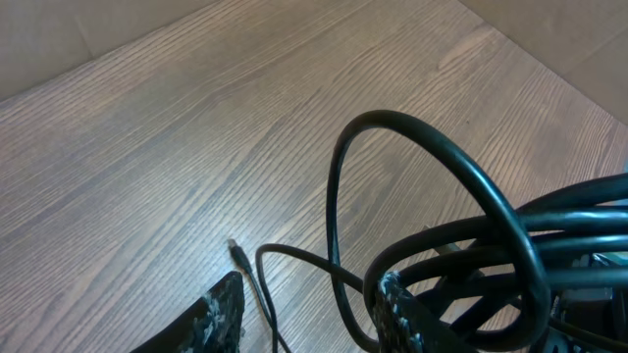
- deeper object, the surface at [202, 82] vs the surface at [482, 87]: the surface at [482, 87]
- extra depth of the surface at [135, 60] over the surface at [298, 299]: 9.2 cm
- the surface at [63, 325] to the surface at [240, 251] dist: 19.4 cm
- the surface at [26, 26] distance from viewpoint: 38.3 cm
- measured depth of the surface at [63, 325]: 33.0 cm
